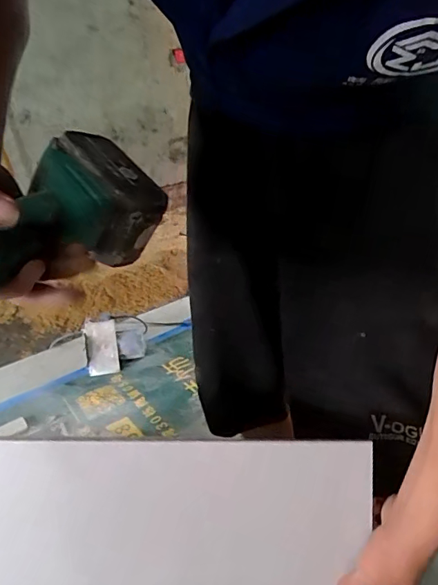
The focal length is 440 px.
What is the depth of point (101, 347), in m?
1.45
